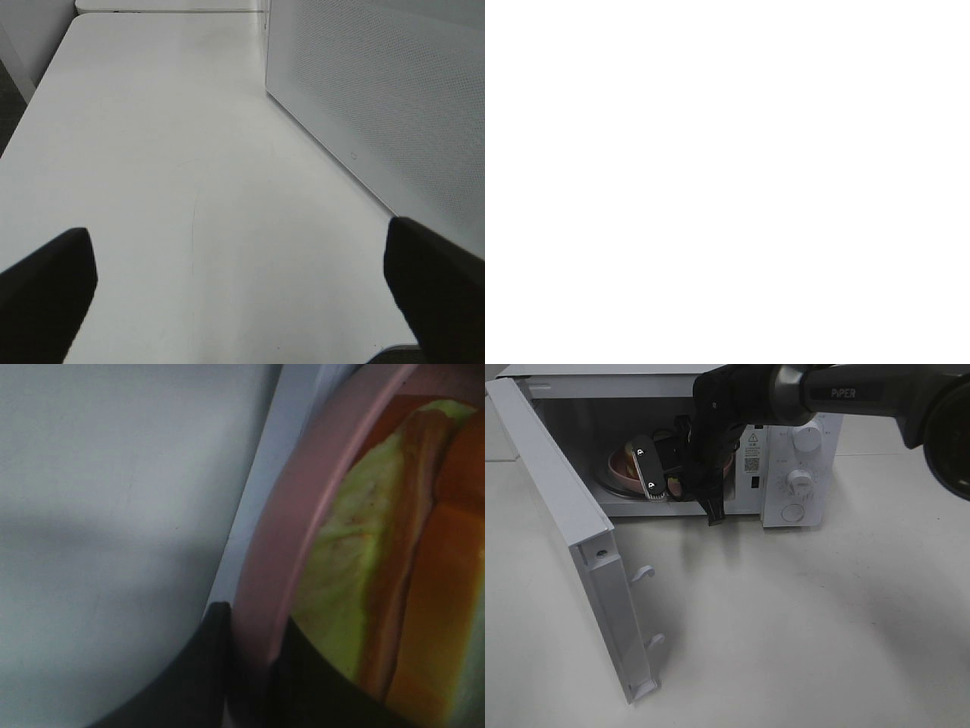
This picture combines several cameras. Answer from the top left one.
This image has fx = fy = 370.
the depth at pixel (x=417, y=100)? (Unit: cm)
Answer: 32.3 centimetres
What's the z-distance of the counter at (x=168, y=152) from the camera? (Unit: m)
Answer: 0.484 metres
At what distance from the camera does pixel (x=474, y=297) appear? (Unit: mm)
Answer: 81 millimetres
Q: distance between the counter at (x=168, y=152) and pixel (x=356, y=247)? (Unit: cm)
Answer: 25.6 centimetres
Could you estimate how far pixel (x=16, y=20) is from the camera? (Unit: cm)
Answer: 54.9 centimetres
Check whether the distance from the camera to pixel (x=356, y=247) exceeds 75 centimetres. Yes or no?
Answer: no
